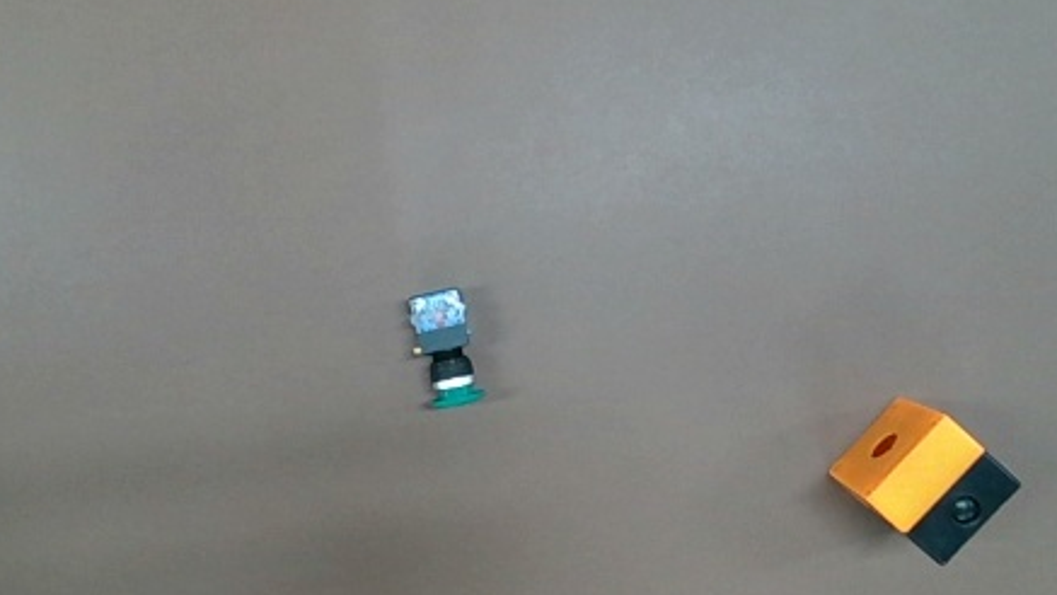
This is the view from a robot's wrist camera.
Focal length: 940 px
**distance from camera to the orange block at (915, 453) (m)? Use a full sentence.**
The distance between the lens and the orange block at (915, 453) is 0.568 metres.

**How much is the width of the orange block at (915, 453) (m)? Use a full sentence.**
The true width of the orange block at (915, 453) is 0.072 metres.

